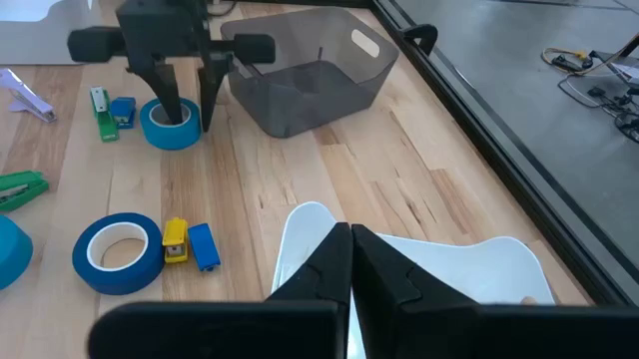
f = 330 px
1. Turned upside down by a half turn, would the image show the blue tape roll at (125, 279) in its right half? Return JSON.
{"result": "yes"}
2. To push the blue tape roll aside, should the gripper travel along the left or right part of the frame? Return JSON.
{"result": "left"}
